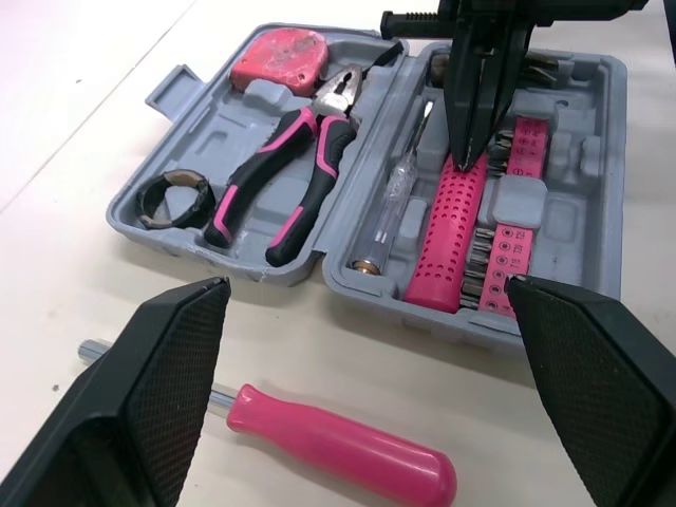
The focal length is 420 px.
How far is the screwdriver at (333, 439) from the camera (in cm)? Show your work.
True size ≈ 1.8 cm
Edges: (323, 469), (342, 417)
Size in pixels = √((342 - 323)² + (469 - 417)²) = 55 px
Distance = focal length × true size / size in pixels = 420 × 1.8 / 55 = 13.7 cm
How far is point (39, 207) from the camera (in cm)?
26.1
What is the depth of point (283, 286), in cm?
19.8
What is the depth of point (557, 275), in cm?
18.4
